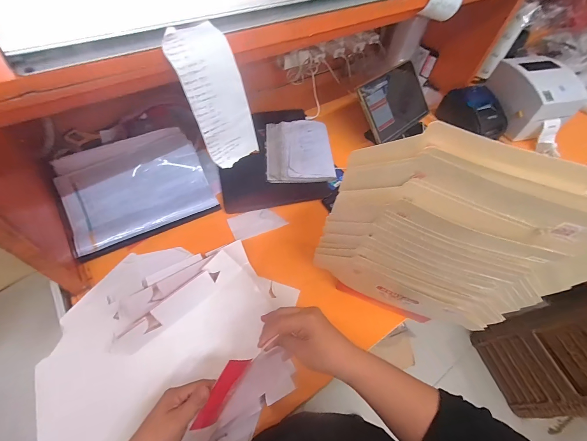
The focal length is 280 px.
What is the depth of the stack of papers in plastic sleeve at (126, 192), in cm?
63.8
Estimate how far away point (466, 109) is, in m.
0.838
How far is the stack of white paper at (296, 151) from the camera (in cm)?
75.9
